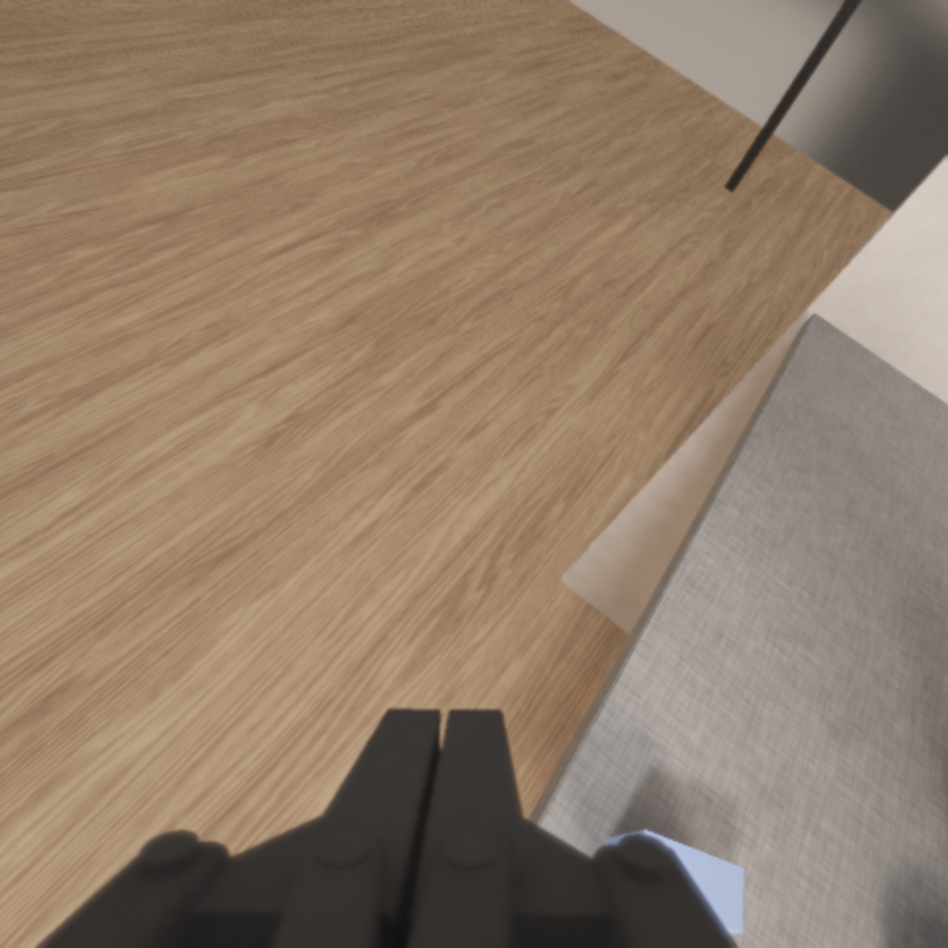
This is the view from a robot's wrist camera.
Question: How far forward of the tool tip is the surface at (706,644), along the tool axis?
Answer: 0.394 metres

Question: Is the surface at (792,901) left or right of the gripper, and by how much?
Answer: right: 0.199 metres

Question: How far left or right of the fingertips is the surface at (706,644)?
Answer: right: 0.174 metres

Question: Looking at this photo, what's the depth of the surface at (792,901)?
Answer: 0.398 metres

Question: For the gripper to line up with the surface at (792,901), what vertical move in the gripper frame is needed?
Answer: down: 0.242 metres

